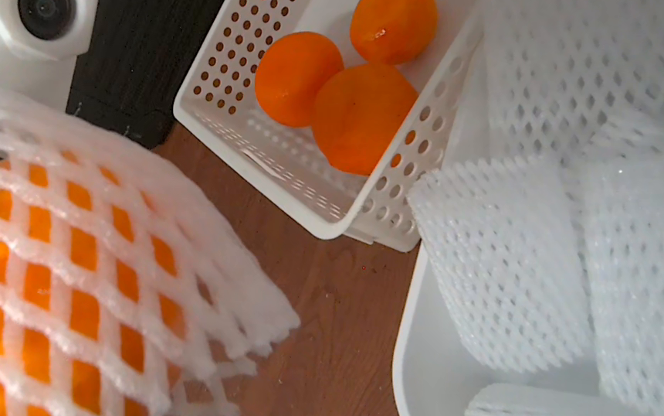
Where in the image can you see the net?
(45, 299)

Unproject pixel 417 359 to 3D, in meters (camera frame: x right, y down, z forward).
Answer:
(0.039, 0.073, 0.300)

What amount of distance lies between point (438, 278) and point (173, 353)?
0.231 meters

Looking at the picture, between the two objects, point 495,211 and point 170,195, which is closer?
point 170,195

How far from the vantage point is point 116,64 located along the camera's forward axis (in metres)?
0.548

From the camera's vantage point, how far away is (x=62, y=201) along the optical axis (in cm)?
8.5

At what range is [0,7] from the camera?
14.8cm

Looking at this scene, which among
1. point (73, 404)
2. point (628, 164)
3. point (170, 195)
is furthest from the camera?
point (628, 164)

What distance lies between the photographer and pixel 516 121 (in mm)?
298

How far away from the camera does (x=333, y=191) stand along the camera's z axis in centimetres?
43.0

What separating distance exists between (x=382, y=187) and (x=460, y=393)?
4.34 inches

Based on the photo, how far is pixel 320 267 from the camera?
0.421m

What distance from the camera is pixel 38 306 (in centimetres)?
7.9

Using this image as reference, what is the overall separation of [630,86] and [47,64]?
0.250 m

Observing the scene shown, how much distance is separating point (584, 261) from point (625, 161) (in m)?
0.042

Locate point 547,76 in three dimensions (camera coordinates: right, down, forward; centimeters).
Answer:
(9.5, -5.8, 28.8)

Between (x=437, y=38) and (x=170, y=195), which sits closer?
(x=170, y=195)

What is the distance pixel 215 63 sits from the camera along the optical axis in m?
0.491
